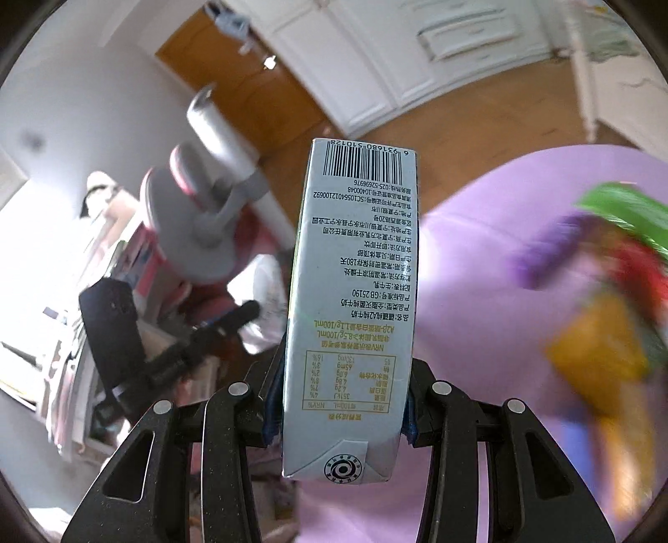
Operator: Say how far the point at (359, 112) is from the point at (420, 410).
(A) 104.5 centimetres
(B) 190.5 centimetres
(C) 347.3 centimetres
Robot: B
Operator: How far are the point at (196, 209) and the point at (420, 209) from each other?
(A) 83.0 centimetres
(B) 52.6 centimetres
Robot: A
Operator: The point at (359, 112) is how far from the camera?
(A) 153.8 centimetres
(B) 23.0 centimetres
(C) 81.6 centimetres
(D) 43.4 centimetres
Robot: A
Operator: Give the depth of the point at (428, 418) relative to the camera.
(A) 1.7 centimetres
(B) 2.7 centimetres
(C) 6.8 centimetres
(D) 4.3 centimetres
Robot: C
